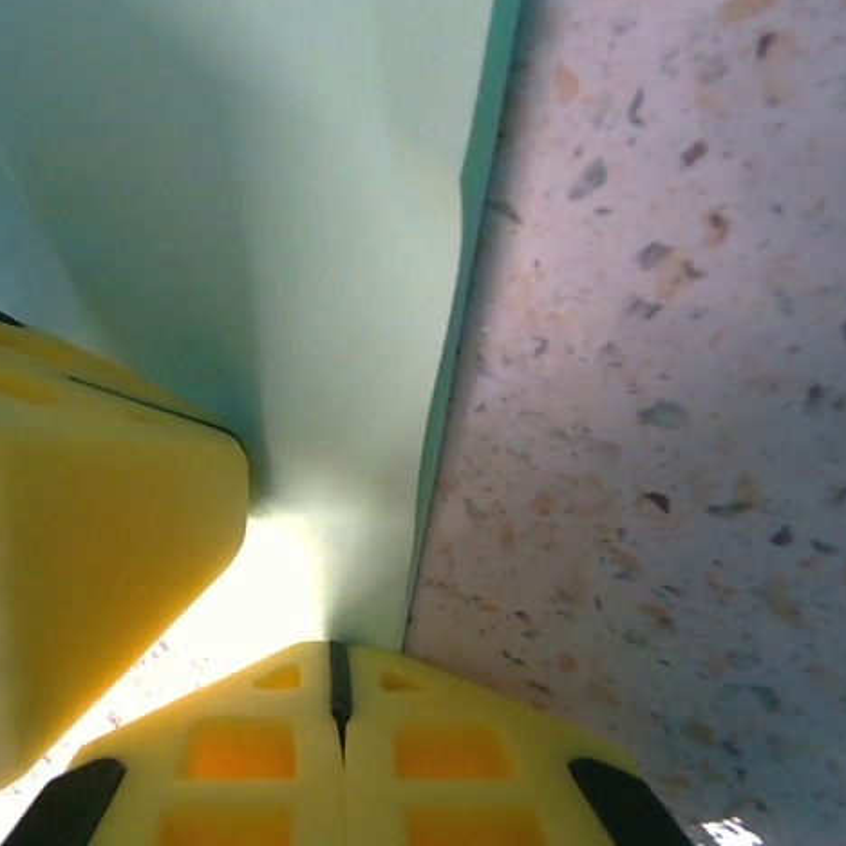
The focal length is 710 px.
Tell me if the green sheet @ column 210, row 178 is further right than the fingers. nope
In its own camera frame, must the tool tip rise or drop to point straight at the green sheet @ column 210, row 178? Tell me briefly. Move the hand up.
